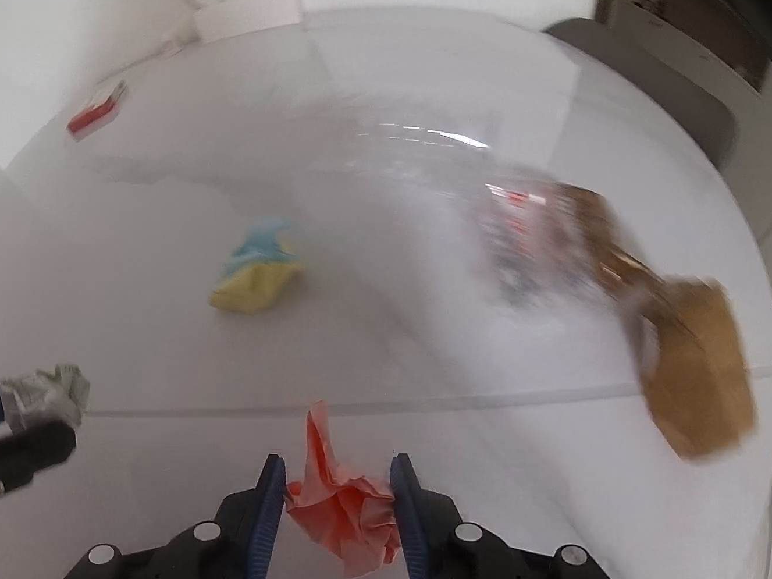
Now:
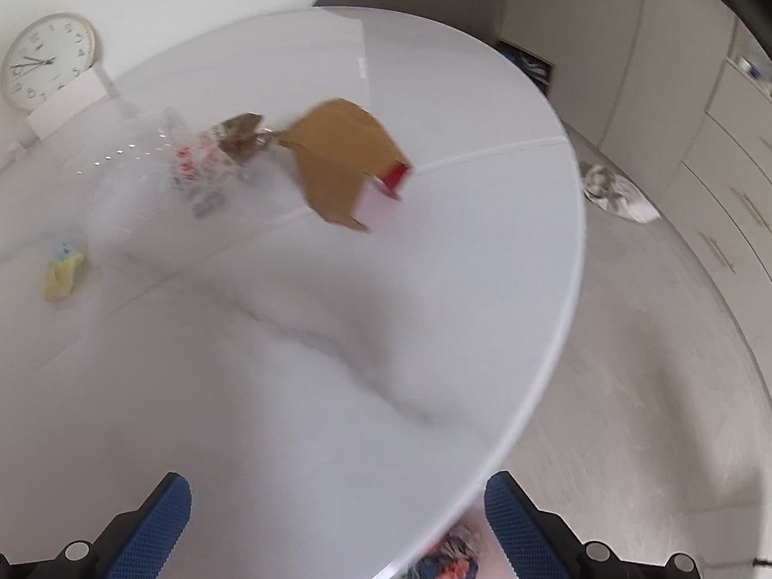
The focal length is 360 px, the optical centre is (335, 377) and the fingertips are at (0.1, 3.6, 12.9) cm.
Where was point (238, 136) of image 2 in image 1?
[590, 239]
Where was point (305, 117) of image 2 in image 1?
[698, 293]
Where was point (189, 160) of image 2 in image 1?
[520, 222]
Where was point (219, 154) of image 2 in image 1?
[570, 247]
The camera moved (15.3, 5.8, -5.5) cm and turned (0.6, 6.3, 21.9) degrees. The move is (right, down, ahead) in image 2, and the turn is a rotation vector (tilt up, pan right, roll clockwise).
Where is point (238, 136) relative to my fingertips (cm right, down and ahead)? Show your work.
Same point in image 1: (590, 239)
Lens distortion: too large to triangulate
Depth ≈ 20.1 cm
Right of the camera ≈ -6.7 cm
Down from the camera ≈ -16.6 cm
From the fingertips = (right, down, depth) - fingertips = (-6.7, -16.6, 20.1) - (0.1, 3.6, 12.9) = (-6.8, -20.2, 7.2) cm
Is that point where the fingertips would close? no
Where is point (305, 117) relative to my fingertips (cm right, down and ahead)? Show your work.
Same point in image 1: (698, 293)
Lens distortion: too large to triangulate
Depth ≈ 17.2 cm
Right of the camera ≈ -1.8 cm
Down from the camera ≈ -15.4 cm
From the fingertips = (right, down, depth) - fingertips = (-1.8, -15.4, 17.2) - (0.1, 3.6, 12.9) = (-1.9, -19.0, 4.3) cm
Is that point where the fingertips would close? no
